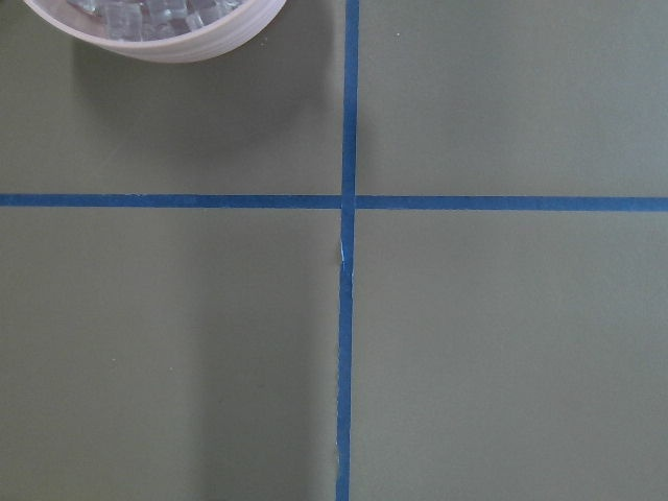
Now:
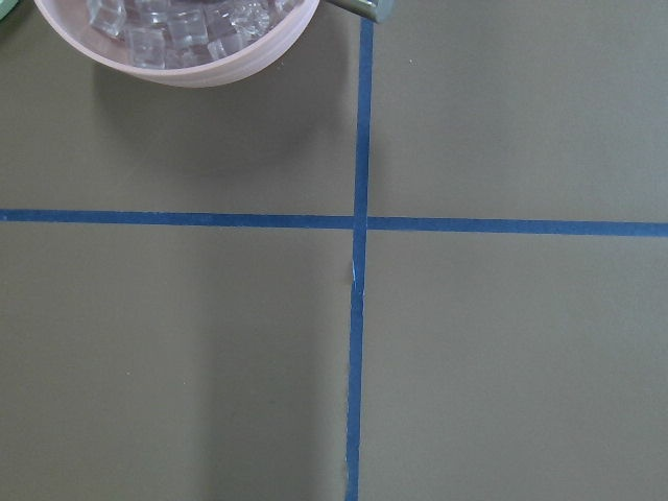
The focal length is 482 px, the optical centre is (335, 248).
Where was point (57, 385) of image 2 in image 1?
[43, 372]
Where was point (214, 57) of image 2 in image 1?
[192, 30]
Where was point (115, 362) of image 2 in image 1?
[101, 348]
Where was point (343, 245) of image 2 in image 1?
[331, 226]
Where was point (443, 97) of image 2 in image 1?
[432, 71]
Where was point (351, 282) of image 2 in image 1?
[339, 263]
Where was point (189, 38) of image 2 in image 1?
[168, 12]
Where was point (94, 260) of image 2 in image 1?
[77, 244]
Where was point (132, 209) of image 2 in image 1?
[114, 191]
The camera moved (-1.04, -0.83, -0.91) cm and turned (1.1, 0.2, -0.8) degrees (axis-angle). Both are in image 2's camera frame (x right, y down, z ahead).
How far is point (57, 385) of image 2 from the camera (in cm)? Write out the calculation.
In image 1: (43, 372)
Lens distortion: small
Corrected for the turn = (43, 372) rotated by (-1.1, -0.2, 0.8) degrees = (37, 378)
Disparity in x = 37 - 57 = -20 px
Pixels from centre = 37 - 335 = -298 px
Depth = (focal length * move right - pixels from centre * move ahead) / disparity = (482 * (-1.04) - (-298) * (-0.91)) / (-20) = (-501.28 - 271.18) / (-20) = -772.46 / (-20) = 38.6 cm
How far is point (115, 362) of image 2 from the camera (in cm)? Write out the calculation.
In image 1: (101, 348)
Lens distortion: small
Corrected for the turn = (101, 348) rotated by (-1.1, -0.2, 0.8) degrees = (96, 355)
Disparity in x = 96 - 115 = -19 px
Pixels from centre = 96 - 335 = -239 px
Depth = (focal length * move right - pixels from centre * move ahead) / disparity = (482 * (-1.04) - (-239) * (-0.91)) / (-19) = (-501.28 - 217.49) / (-19) = -718.77 / (-19) = 37.8 cm
